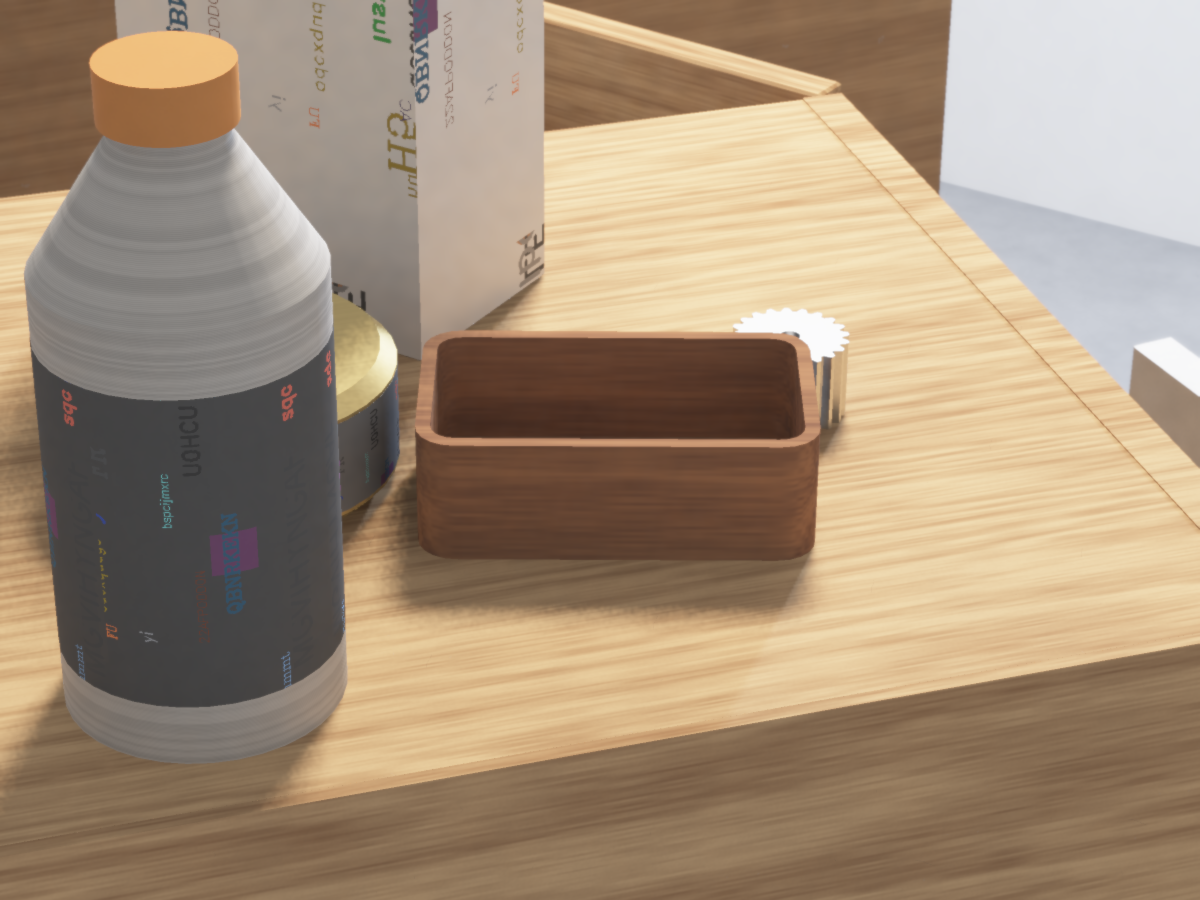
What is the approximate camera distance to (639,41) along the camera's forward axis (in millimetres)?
1040

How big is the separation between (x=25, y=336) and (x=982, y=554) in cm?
27.5

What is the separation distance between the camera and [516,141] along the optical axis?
2.803ft

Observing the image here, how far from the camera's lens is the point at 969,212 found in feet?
12.679

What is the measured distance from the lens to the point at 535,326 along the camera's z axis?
86.2 cm

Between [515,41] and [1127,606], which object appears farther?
[515,41]

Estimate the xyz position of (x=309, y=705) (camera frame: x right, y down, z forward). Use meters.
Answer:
(-0.064, 0.057, 0.689)

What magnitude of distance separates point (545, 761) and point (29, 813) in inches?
4.42

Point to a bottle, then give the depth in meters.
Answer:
(187, 423), 0.639 meters

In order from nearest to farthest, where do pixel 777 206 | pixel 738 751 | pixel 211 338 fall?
pixel 211 338 → pixel 738 751 → pixel 777 206

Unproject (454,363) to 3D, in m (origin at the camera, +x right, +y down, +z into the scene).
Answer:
(-0.037, -0.022, 0.791)

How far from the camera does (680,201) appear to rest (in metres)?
0.932

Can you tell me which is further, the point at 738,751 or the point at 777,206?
the point at 777,206

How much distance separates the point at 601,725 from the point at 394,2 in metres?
0.209

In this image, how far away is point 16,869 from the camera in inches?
25.78

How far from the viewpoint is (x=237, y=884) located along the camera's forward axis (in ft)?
2.213

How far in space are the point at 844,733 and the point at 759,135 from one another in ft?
1.031

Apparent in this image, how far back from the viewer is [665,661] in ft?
2.355
